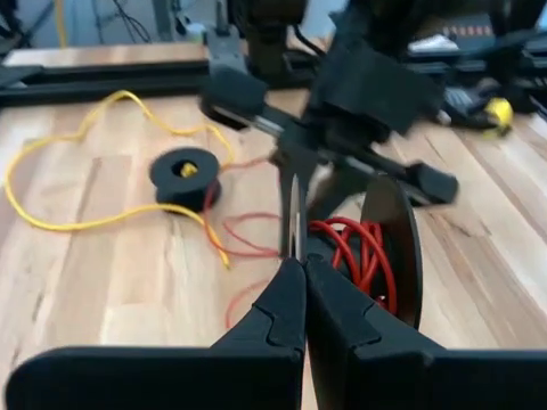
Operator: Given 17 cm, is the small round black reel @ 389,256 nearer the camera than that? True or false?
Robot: True.
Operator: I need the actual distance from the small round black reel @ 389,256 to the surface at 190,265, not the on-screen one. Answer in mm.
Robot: 226 mm
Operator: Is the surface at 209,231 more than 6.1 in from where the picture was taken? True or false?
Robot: True.
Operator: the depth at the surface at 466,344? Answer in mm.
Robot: 280 mm or so.
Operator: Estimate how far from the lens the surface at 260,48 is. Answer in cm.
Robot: I'd say 50.0 cm.
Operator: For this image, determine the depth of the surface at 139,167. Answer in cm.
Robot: Looks like 41.3 cm.
